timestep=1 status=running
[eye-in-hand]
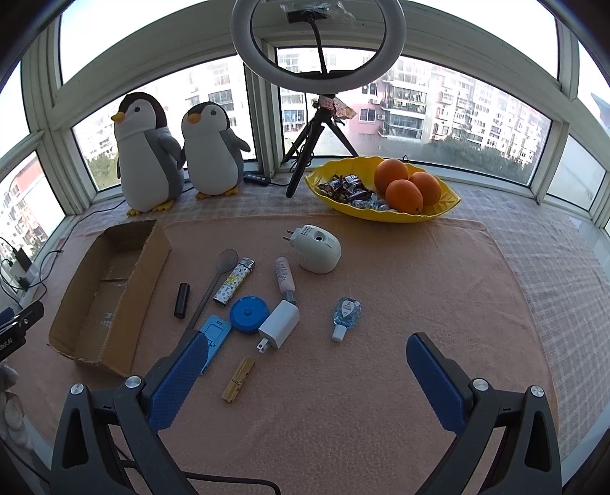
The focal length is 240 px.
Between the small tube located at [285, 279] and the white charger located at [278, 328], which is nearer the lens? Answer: The white charger.
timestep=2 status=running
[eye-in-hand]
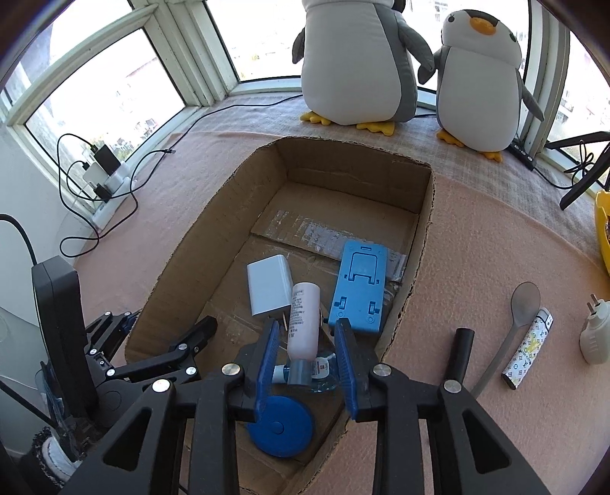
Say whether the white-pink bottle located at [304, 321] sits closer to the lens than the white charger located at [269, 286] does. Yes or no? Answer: Yes.
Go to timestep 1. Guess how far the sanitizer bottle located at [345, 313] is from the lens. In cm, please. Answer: 27.2 cm.
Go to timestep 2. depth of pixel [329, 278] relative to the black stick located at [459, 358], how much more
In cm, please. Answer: 6.0 cm.
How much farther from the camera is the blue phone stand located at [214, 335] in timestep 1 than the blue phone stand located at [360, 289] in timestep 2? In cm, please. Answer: 9.7 cm.
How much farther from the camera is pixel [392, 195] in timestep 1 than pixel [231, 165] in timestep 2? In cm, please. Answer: 7.0 cm.
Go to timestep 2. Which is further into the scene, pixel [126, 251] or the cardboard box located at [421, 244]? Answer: Pixel [126, 251].
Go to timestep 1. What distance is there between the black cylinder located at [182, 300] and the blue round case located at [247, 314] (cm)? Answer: 10.2 cm.
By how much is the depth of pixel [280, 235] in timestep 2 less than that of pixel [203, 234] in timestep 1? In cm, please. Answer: 17.6 cm.
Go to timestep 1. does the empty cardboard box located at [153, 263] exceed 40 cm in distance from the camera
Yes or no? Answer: No.
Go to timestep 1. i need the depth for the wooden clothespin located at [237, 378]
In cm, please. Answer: 22.7 cm.
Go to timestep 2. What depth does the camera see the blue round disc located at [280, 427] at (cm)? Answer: 13.5 cm.
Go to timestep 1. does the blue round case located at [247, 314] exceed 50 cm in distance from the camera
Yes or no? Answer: No.
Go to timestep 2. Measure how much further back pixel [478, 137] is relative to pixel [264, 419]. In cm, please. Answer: 7.3 cm.
